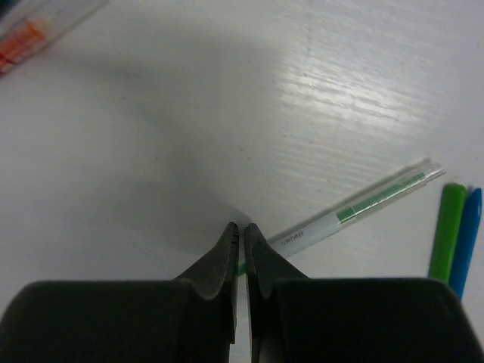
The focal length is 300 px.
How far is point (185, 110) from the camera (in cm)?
13.3
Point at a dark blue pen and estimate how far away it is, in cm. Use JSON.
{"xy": [471, 215], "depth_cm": 14.6}
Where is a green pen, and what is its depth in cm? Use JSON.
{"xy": [454, 193], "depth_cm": 14.3}
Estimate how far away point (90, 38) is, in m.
0.12
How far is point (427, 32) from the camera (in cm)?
12.3
